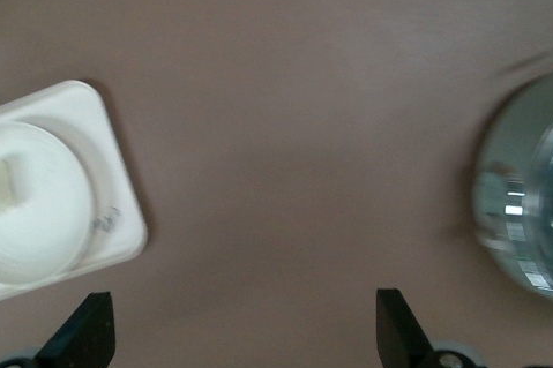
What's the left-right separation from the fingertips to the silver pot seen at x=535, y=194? right 229 millimeters
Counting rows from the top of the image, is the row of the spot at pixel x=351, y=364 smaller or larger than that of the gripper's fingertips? larger
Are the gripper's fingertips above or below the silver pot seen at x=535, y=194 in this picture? below
